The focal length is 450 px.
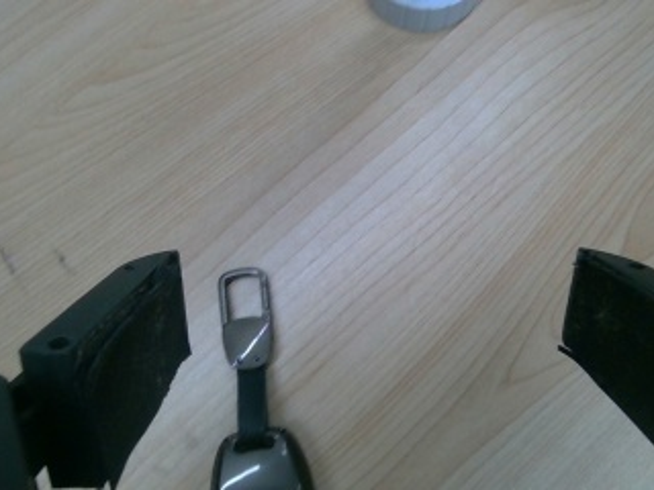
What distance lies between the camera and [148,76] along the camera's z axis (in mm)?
219

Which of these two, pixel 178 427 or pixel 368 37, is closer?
pixel 178 427

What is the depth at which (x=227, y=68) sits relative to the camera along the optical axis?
219mm

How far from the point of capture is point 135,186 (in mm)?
208

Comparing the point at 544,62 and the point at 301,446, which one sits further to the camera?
the point at 544,62

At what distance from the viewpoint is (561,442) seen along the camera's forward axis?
0.587 feet

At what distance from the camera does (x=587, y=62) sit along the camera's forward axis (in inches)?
8.35

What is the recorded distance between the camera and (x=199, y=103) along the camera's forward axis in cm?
21.5

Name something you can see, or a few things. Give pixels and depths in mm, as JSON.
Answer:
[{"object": "silver clip", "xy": [244, 315], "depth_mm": 194}, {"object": "fob", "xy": [258, 462], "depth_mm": 166}]

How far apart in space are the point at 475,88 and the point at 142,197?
166 mm

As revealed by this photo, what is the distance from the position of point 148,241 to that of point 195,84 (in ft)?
0.264

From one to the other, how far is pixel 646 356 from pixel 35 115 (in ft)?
0.847

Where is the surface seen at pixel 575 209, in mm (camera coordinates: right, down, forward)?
(111, -16, 198)

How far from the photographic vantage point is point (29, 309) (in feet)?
0.650

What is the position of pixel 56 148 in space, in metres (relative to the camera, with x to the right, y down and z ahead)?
(-0.131, -0.047, 0.214)

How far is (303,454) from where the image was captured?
6.83 inches

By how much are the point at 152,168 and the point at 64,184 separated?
0.043 metres
